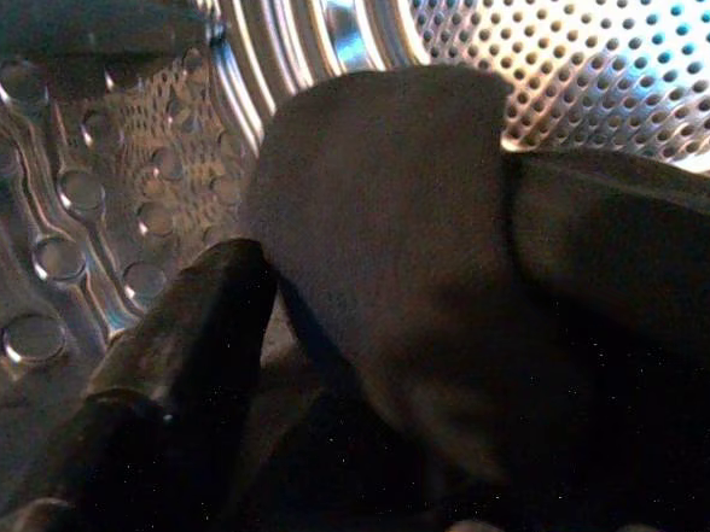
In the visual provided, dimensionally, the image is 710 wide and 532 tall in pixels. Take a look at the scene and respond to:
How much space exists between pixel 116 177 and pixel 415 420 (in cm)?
30.0

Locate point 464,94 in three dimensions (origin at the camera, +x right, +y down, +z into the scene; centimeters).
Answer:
(1.6, -2.5, 7.1)

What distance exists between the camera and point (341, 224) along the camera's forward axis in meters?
0.079

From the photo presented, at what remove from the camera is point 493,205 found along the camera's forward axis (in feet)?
0.224

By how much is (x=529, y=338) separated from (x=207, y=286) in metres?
0.048

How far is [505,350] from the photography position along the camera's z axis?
70 millimetres

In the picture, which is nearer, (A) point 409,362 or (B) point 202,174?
(A) point 409,362

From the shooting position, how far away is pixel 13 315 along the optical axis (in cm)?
23.0

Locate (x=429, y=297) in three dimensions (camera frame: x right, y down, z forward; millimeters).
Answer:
(11, 5, 72)

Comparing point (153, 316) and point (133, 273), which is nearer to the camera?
point (153, 316)

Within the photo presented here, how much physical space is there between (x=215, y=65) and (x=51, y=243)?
7.48 inches

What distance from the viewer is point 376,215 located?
75 millimetres

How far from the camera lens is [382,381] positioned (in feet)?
0.260

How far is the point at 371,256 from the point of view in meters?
0.076

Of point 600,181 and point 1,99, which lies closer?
point 600,181

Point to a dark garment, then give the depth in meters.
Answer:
(393, 185), 0.073 meters

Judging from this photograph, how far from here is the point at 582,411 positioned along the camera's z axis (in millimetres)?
74

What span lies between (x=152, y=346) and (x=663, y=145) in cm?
38.6
